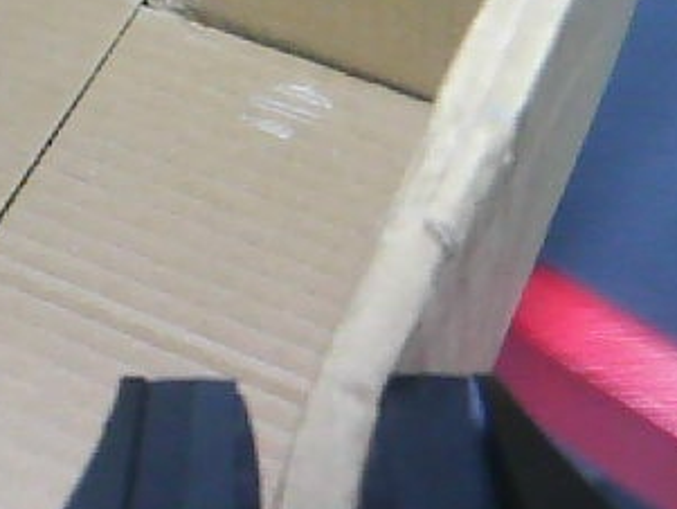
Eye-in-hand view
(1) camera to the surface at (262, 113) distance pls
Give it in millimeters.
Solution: 345
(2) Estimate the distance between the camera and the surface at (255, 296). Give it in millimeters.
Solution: 315
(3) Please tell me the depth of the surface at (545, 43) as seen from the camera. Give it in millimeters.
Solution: 102
